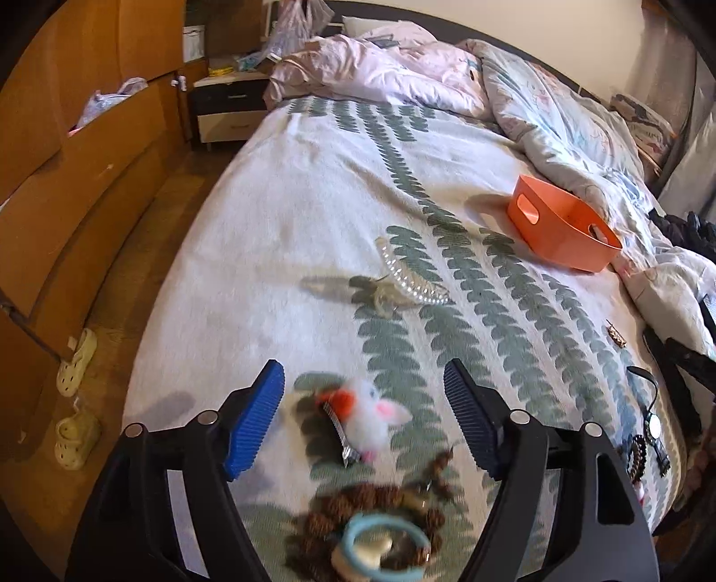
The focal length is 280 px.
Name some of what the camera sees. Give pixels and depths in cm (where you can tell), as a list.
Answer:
- orange basket [563, 223]: 25.5 cm
- light-blue ring [370, 537]
- fluffy white-and-orange hair clip [366, 421]: 16.1 cm
- watch [654, 425]

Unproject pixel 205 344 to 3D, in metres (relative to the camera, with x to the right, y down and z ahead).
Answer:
(-0.127, 0.043, 0.200)

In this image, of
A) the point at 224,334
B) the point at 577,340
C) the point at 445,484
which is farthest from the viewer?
the point at 577,340

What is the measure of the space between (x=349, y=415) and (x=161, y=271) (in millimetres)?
876

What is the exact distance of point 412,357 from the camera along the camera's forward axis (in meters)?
0.23

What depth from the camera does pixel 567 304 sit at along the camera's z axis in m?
0.27

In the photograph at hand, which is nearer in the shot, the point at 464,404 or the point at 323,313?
the point at 464,404

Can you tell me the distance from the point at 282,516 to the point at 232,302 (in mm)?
177

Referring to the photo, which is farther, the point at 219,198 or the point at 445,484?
the point at 219,198

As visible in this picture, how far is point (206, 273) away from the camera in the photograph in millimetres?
248

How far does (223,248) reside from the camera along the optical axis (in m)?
0.27

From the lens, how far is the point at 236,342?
203 mm

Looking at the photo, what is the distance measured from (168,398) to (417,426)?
0.645ft

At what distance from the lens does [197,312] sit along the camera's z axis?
0.719ft

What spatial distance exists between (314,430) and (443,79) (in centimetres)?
100.3

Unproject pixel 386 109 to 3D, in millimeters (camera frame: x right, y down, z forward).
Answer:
(72, -483, 615)

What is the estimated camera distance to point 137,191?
2.226 ft

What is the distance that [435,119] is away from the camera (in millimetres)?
577
